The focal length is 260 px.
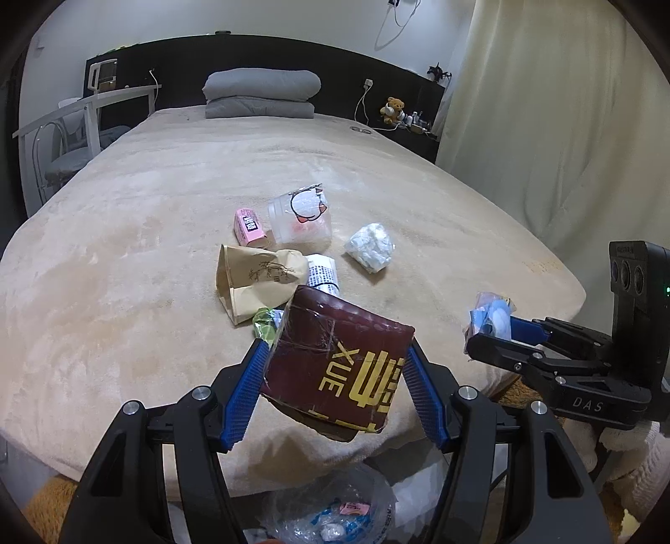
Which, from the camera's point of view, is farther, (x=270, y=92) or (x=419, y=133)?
(x=419, y=133)

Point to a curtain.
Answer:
(545,126)

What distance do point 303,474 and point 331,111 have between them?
2.137m

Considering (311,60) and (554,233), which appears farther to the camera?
(311,60)

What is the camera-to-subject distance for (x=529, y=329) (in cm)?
16.5

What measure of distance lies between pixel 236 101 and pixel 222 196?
1170 millimetres

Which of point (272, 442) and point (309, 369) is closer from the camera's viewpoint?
point (309, 369)

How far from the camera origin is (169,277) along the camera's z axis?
25.4 cm

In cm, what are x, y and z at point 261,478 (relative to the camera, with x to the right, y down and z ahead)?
(-6.4, 17.0, 16.6)

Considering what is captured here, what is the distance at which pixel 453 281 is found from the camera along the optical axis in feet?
1.251

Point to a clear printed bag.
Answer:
(302, 218)

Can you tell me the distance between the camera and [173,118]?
3.342 ft

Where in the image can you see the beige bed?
[126, 251]

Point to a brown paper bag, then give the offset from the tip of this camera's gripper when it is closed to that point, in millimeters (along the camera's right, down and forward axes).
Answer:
[256,280], offset (-79, -34, 117)

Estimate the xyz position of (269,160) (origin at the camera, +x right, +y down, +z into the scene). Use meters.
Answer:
(-0.159, -0.284, 0.558)

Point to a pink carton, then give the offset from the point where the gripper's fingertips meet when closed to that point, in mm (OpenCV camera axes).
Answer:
[249, 226], offset (-109, -102, 179)

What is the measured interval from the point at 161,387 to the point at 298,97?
1.589 m

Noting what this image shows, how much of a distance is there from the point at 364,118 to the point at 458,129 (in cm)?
78.1

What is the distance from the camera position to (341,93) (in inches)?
64.64

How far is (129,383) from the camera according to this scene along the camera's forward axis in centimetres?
16.0

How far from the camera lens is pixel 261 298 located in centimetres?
24.9

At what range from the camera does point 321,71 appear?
1.470 meters

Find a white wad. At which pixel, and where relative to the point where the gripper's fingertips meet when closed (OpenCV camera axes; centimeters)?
(371, 247), offset (4.2, -7.3, 17.5)
